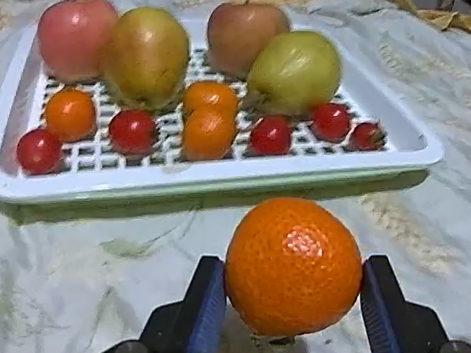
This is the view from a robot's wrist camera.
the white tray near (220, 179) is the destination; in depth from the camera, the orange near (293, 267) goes farther
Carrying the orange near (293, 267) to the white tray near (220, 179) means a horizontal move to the left in the frame.
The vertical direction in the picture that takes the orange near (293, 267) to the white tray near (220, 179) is up.
